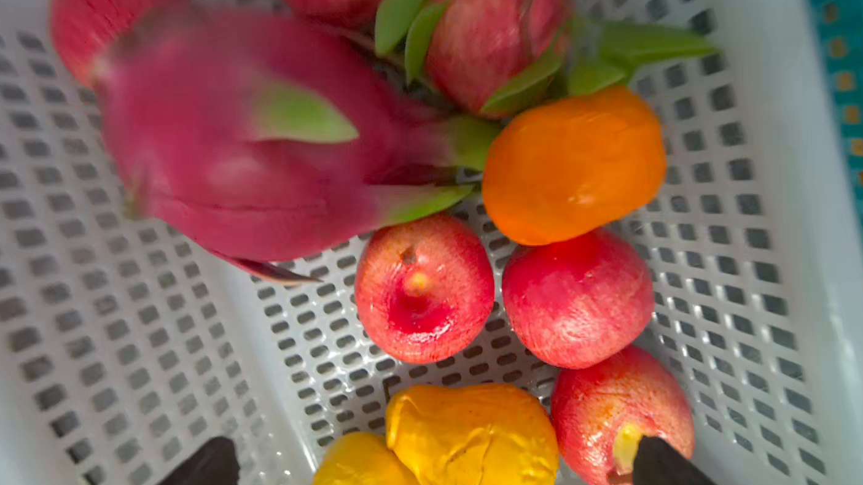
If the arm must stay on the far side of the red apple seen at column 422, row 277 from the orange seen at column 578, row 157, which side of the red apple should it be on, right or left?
left

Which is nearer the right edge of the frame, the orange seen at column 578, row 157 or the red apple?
the orange

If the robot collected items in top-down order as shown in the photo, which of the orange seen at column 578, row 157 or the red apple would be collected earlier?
the orange

